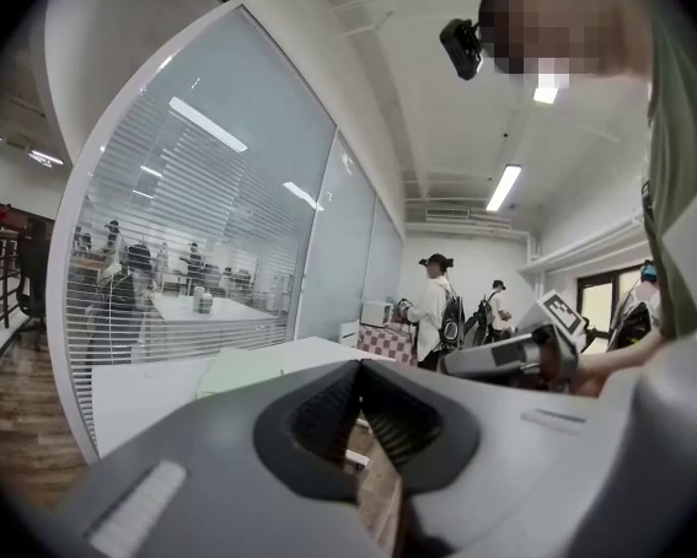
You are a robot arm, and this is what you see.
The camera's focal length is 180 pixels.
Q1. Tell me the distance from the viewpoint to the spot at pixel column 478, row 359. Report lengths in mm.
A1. Approximately 138 mm.

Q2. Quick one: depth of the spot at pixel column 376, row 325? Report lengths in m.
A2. Around 1.94 m.

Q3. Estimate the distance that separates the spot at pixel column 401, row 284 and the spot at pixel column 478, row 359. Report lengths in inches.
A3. Roughly 165 in.

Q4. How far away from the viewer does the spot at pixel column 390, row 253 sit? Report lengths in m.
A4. Close to 3.05 m.

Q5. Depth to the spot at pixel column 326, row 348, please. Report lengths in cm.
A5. About 109 cm from the camera.

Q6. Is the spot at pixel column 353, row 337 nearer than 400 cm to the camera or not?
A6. yes

